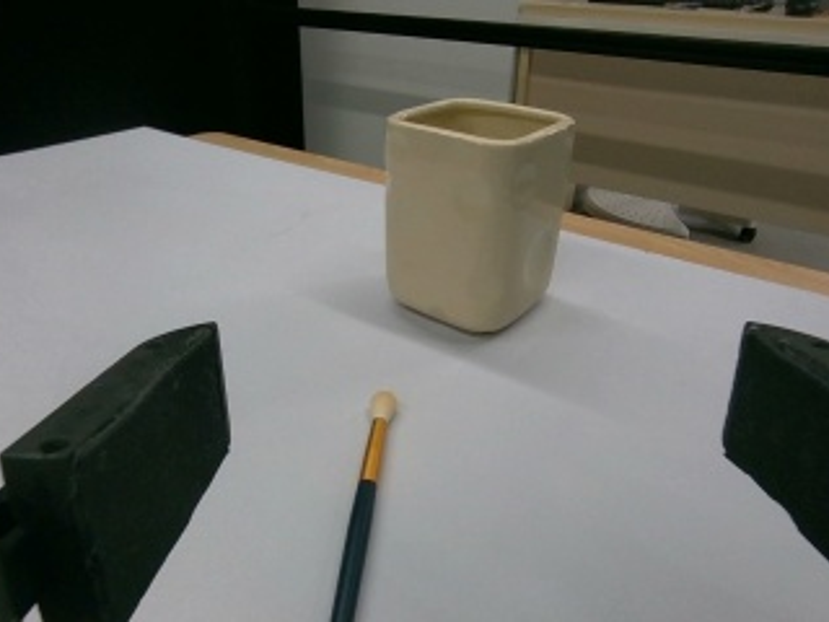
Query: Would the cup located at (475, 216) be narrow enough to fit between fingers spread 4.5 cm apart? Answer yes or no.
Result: No.
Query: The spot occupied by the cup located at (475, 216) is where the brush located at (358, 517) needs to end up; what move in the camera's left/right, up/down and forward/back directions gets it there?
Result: 4.7 cm right / 11.7 cm up / 6.9 cm forward.
